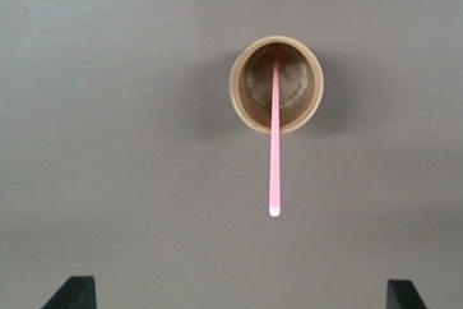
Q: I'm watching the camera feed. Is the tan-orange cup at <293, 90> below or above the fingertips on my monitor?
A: above
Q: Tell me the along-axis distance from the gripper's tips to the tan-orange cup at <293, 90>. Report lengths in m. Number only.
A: 0.373
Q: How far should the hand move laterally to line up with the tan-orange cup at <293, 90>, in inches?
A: 1.2 right
